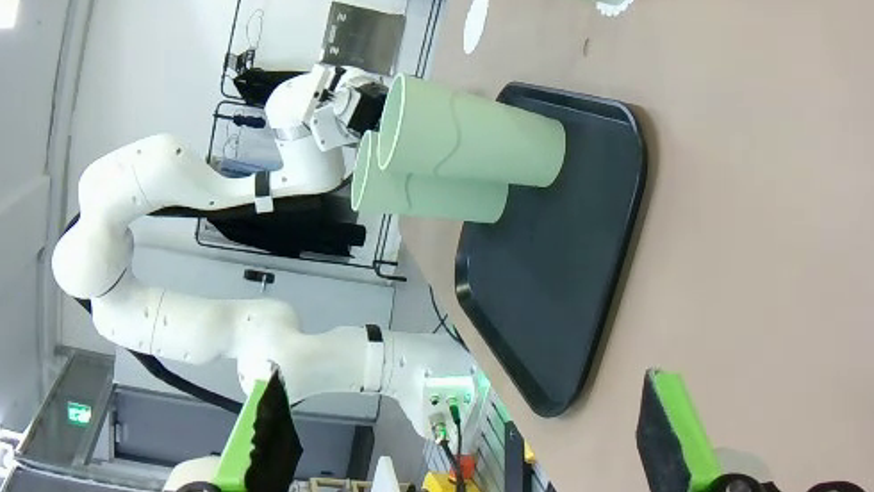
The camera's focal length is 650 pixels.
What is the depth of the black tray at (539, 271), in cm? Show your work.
Actual size: about 26.4 cm
Opposite edges: (509, 373), (584, 96)
Apparent size = sqrt((584 - 509)^2 + (373 - 96)^2) = 287 px
Distance = focal length * actual size / apparent size = 650 * 26.4 / 287 = 59.8 cm
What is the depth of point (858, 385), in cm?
25.2
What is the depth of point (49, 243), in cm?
369.1
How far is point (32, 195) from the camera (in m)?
3.31
